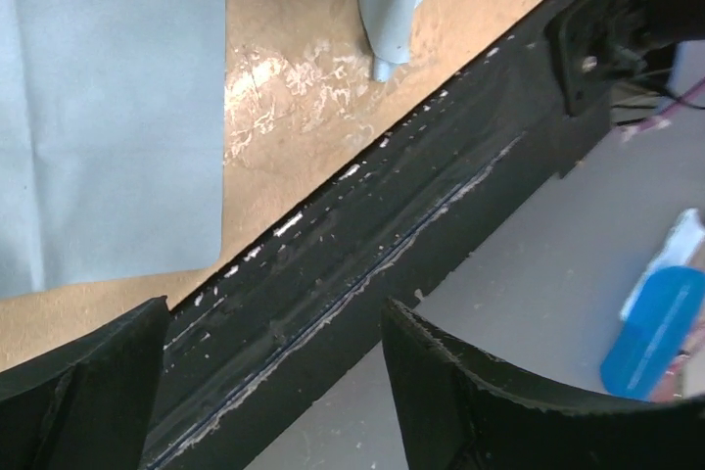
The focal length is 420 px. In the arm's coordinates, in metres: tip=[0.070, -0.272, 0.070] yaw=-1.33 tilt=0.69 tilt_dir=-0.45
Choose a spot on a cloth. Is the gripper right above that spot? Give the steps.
Cloth: at (49, 98)
Going straight down, the gripper lands at: (215, 250)
Gap right in the image: about -0.059 m
Gap up in the image: about 0.068 m
Image right, in the arm's axes = (cos(yaw), sin(yaw)) = (cos(-1.33), sin(-1.33)) = (0.238, -0.971)
Image up, in the arm's axes = (-sin(yaw), cos(yaw)) = (0.971, 0.238)
Move = gap right * image right + gap up * image up = -0.059 * (0.238, -0.971) + 0.068 * (0.971, 0.238) = (0.052, 0.073) m
New position = tip + move = (0.070, -0.272) + (0.052, 0.073) = (0.122, -0.199) m
Distance to move = sqrt(0.052^2 + 0.073^2) = 0.090 m
Lined up (within 0.02 m)? 0.090 >= 0.02, so no
